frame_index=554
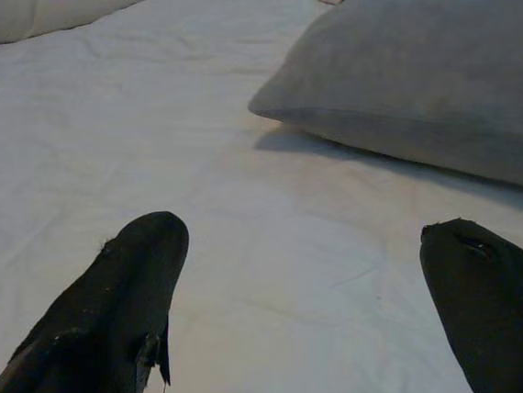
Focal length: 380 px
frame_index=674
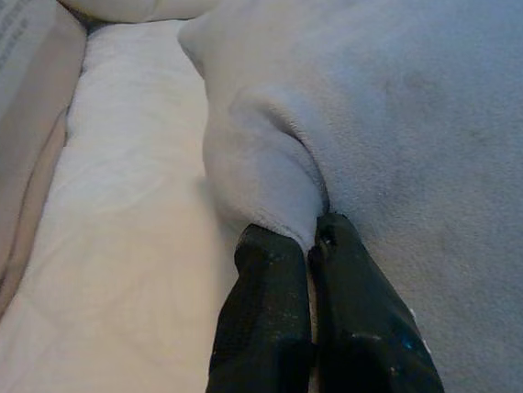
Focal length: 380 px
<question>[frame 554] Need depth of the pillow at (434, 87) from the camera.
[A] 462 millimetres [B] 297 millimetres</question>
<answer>B</answer>
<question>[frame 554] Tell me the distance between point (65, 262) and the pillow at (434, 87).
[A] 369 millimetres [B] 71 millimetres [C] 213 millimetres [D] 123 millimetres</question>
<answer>A</answer>
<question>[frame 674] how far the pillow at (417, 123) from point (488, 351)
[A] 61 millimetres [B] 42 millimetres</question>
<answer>A</answer>
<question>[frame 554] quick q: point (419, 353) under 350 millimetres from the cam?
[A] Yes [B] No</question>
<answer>A</answer>
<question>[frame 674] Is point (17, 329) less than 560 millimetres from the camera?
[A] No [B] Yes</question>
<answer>B</answer>
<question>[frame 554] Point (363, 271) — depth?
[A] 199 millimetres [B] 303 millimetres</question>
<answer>B</answer>
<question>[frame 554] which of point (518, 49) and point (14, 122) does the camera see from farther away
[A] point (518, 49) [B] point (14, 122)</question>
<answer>B</answer>
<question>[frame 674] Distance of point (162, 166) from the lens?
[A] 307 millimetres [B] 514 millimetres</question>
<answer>B</answer>
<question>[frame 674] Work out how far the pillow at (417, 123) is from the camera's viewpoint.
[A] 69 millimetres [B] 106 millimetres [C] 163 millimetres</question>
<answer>B</answer>
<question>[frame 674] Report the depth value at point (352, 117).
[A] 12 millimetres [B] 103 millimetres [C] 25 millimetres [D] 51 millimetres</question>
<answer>B</answer>
